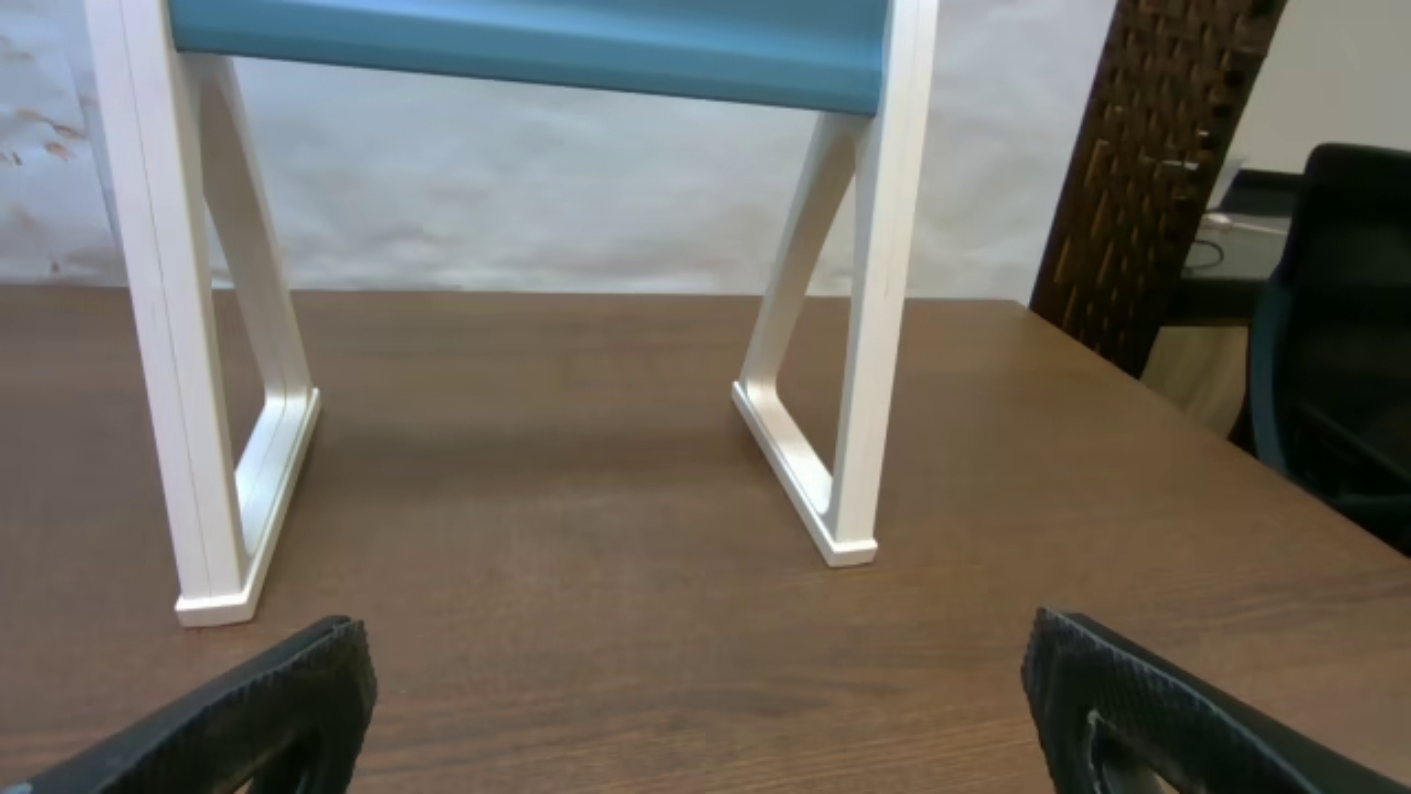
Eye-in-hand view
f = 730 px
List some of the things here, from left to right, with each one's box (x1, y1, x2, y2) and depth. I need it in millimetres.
brown woven divider: [1030, 0, 1285, 375]; 731 mm
black office chair: [1248, 143, 1411, 554]; 740 mm

